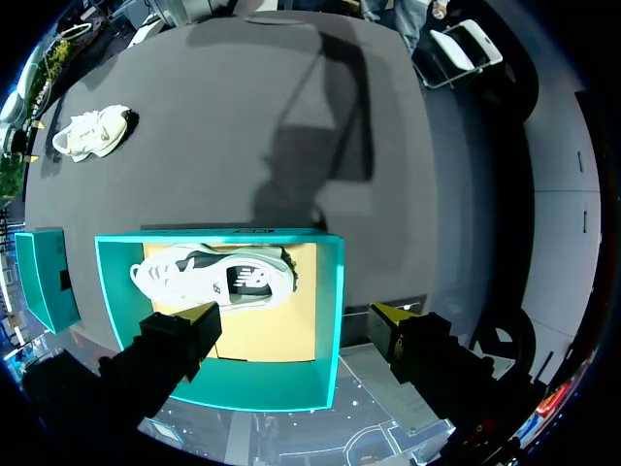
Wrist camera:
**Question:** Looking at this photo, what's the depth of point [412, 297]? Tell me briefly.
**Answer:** It's roughly 40.8 cm from the lens.

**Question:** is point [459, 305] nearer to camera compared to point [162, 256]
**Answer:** nope

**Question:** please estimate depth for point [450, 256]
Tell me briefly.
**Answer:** 124.5 cm, roughly.

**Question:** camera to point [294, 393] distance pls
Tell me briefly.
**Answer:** 28.6 cm from the camera.

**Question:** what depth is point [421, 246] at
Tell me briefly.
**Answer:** Point [421, 246] sits about 40.0 cm away.

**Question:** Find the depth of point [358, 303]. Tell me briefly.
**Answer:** Its depth is about 39.3 cm.

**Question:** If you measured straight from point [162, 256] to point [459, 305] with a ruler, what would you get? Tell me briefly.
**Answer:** Approximately 196.4 cm.

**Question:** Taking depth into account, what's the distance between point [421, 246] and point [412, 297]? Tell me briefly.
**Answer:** roughly 12.1 cm

